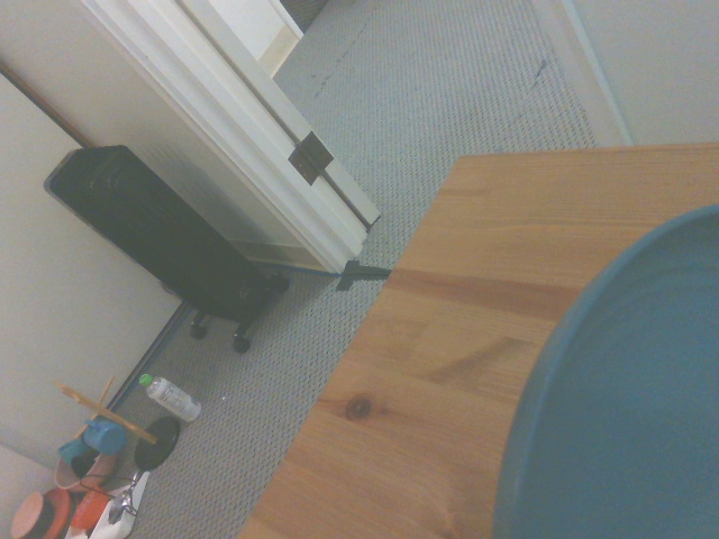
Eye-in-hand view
(1) Work out whether the spot at (335, 377) or the black heater at (156, 230) is the more distant one.
Solution: the black heater at (156, 230)
